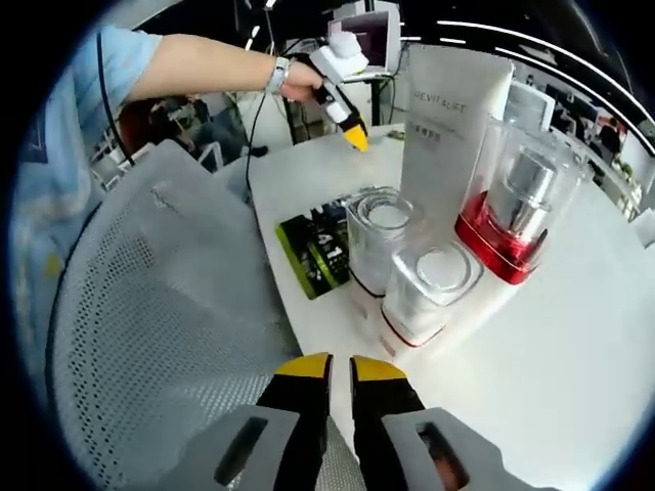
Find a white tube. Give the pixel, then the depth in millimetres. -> (450, 123), 69 mm
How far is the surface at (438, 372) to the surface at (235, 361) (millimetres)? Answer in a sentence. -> A string stretched from the surface at (438, 372) to the surface at (235, 361) would measure 162 mm.
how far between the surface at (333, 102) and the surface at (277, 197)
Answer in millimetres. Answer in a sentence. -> The vector from the surface at (333, 102) to the surface at (277, 197) has a length of 167 mm.
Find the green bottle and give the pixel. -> I can't see the green bottle here.
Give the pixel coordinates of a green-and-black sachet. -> (322, 251)
